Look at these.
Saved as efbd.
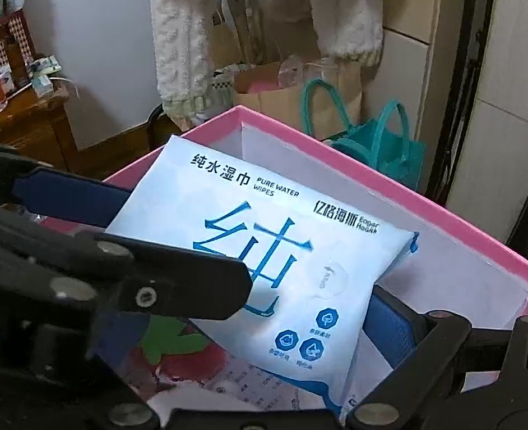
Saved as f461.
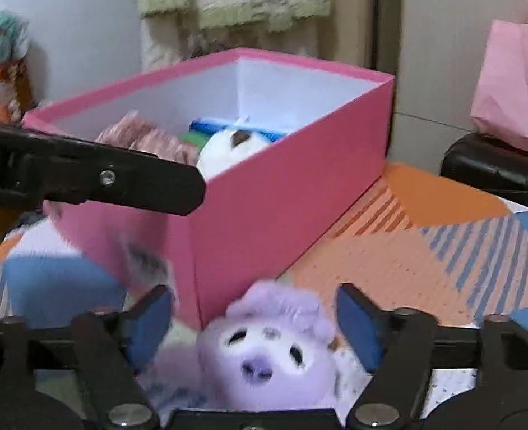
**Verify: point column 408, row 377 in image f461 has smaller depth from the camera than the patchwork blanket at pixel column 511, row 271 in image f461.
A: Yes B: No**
A

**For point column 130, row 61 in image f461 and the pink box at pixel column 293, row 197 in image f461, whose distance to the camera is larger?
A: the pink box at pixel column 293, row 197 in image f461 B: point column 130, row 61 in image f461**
B

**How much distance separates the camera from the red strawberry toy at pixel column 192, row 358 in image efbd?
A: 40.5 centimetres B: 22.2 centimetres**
B

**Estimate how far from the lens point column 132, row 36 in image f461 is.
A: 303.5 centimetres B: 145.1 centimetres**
B

